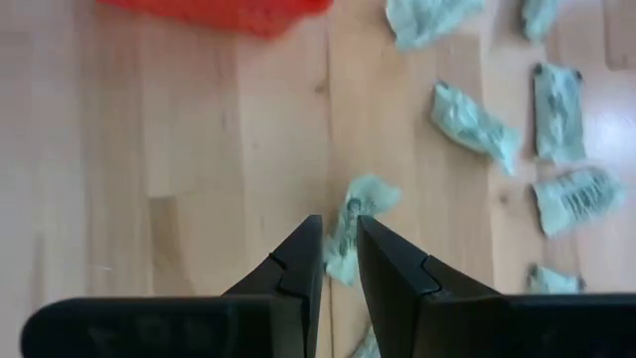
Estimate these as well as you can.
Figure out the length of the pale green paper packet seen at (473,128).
2.2 inches
